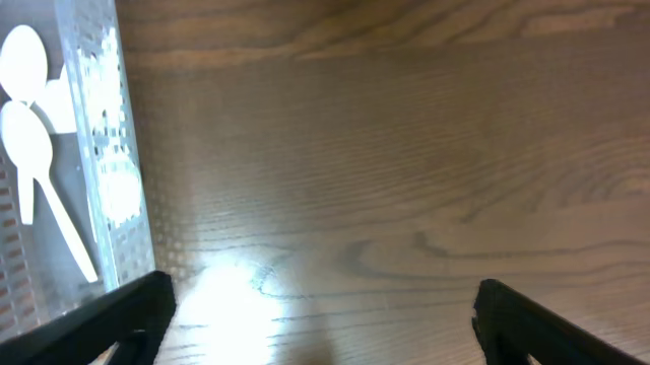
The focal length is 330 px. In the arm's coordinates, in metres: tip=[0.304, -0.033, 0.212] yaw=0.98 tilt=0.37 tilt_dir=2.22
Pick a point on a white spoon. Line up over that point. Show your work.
White spoon: pixel (25, 137)
Where the gripper would land: (294, 198)
Error right in the image: about -0.227 m
Error up in the image: about 0.056 m
Image right, in the arm's axes = (cos(yaw), sin(yaw)) = (cos(0.98), sin(0.98)) = (0.557, 0.830)
Image up, in the arm's axes = (-sin(yaw), cos(yaw)) = (-0.830, 0.557)
Move = error right * image right + error up * image up = -0.227 * (0.557, 0.830) + 0.056 * (-0.830, 0.557) = (-0.173, -0.157) m
Goal = tip + move = (0.304, -0.033) + (-0.173, -0.157) = (0.131, -0.190) m
Length of the move = sqrt((-0.173)^2 + (-0.157)^2) = 0.234 m
Already lined up (within 0.02 m)? 0.234 >= 0.02, so no
